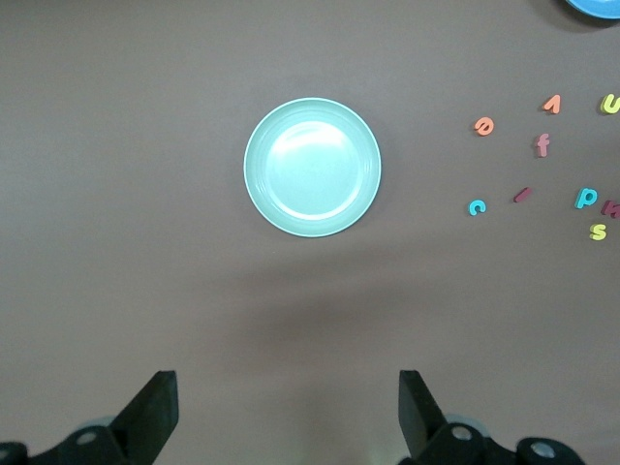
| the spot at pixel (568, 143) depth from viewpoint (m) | 0.554 |
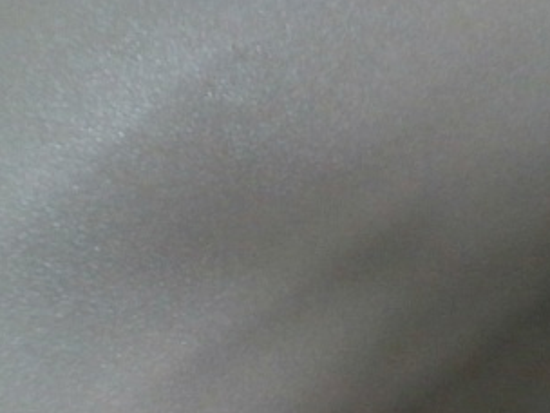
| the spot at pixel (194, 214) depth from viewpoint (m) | 0.140 |
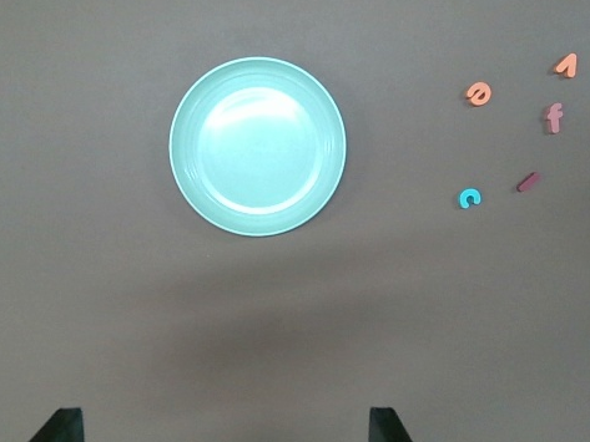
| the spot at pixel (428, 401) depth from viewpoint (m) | 0.623 |
